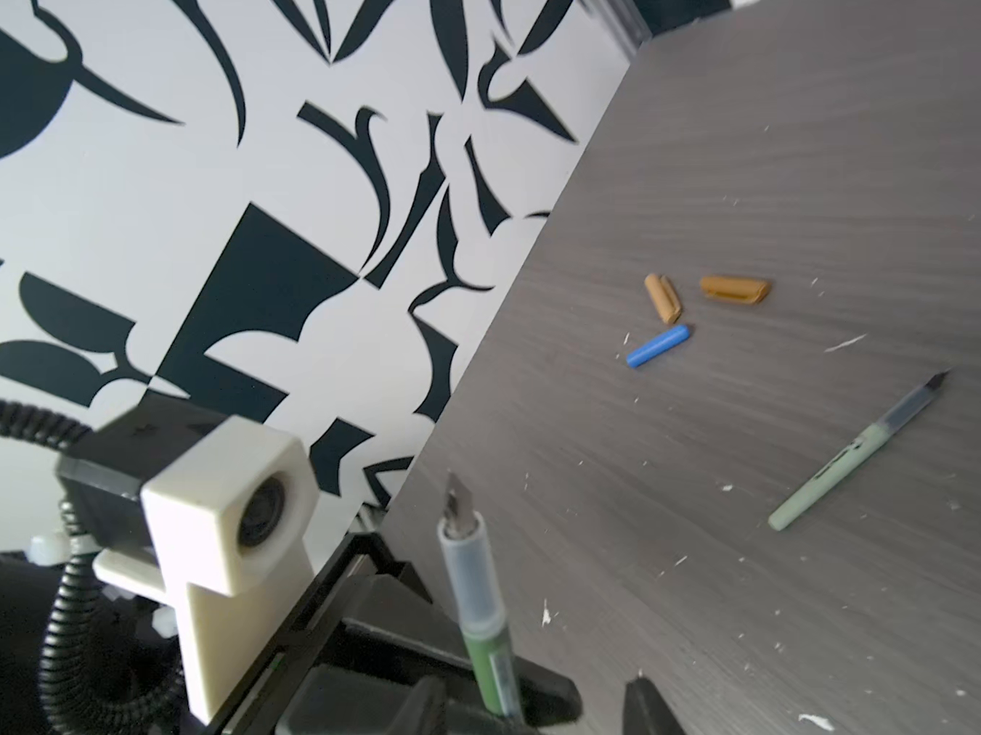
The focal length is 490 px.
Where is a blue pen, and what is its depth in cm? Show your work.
Position in the image: (677, 334)
Endpoints: (627, 362), (687, 328)
Apparent size = sqrt((687 - 627)^2 + (362 - 328)^2) = 69 px
Actual size ≈ 5.8 cm
Distance from the camera = focal length * actual size / apparent size = 490 * 5.8 / 69 = 41.2 cm
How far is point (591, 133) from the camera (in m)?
0.724
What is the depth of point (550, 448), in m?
0.484
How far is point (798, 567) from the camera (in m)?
0.292
